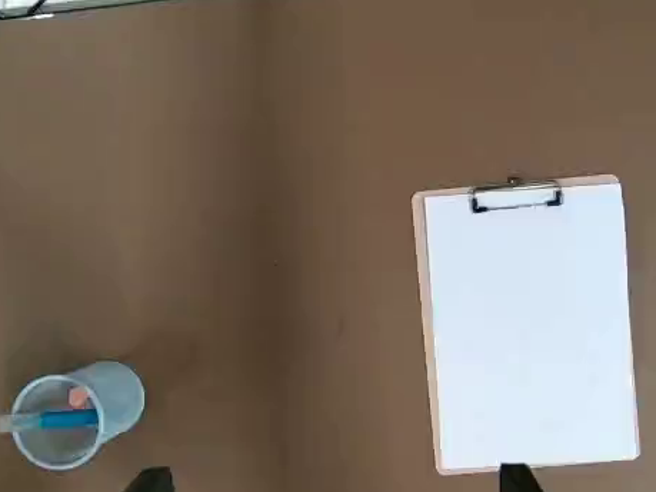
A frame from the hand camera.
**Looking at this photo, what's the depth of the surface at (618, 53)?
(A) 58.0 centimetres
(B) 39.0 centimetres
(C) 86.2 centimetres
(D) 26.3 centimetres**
(A)

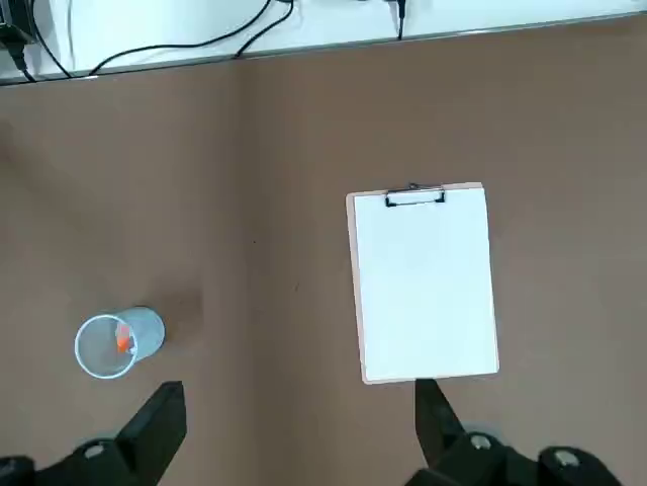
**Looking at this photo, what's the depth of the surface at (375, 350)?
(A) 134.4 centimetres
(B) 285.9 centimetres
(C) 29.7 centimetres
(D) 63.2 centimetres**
(D)

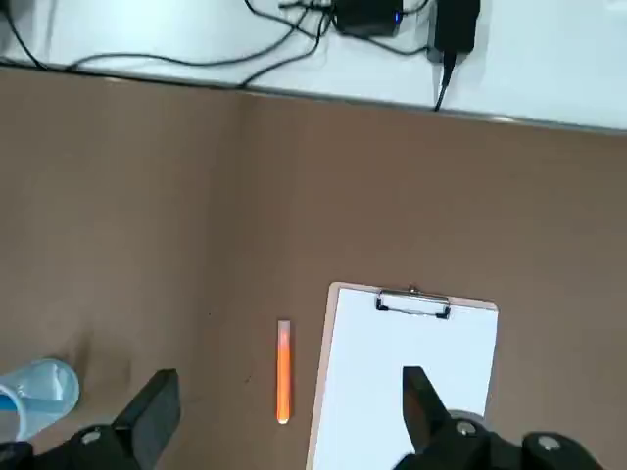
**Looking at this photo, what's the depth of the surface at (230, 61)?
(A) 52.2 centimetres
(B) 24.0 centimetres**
(A)

